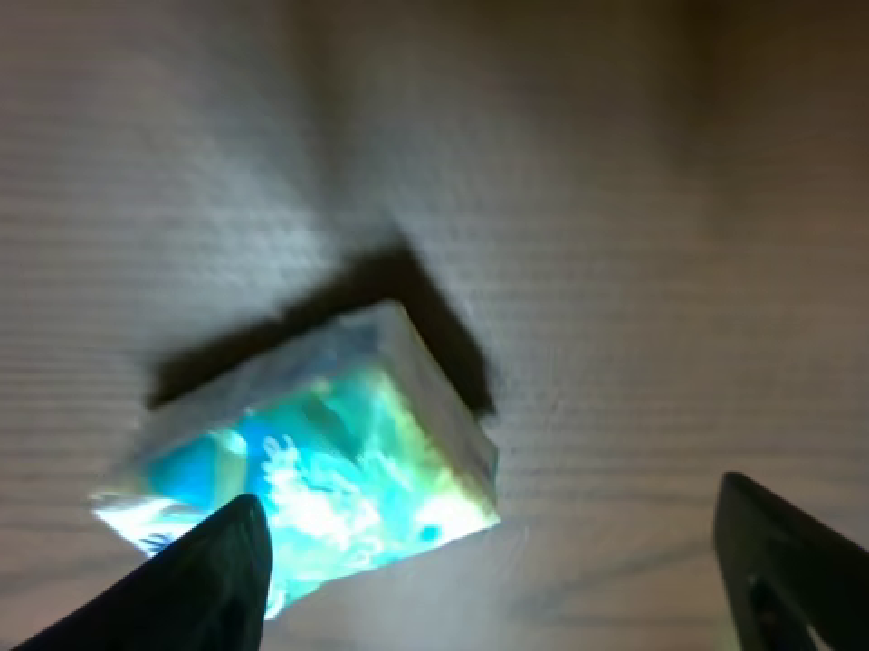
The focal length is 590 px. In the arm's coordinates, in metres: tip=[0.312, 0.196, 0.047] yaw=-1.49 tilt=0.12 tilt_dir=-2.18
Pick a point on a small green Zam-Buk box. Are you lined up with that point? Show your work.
Small green Zam-Buk box: at (334, 431)
Spot straight below the gripper: (455, 352)
Error right in the image: about -0.025 m
Error up in the image: about 0.001 m
Image right, in the arm's axes = (cos(yaw), sin(yaw)) = (cos(-1.49), sin(-1.49)) = (0.081, -0.997)
Image up, in the arm's axes = (-sin(yaw), cos(yaw)) = (0.997, 0.081)
Move = error right * image right + error up * image up = -0.025 * (0.081, -0.997) + 0.001 * (0.997, 0.081) = (-0.001, 0.025) m
Goal = tip + move = (0.312, 0.196) + (-0.001, 0.025) = (0.311, 0.221) m
Distance to move = sqrt((-0.001)^2 + 0.025^2) = 0.025 m
Lined up (within 0.02 m)? 0.025 >= 0.02, so no
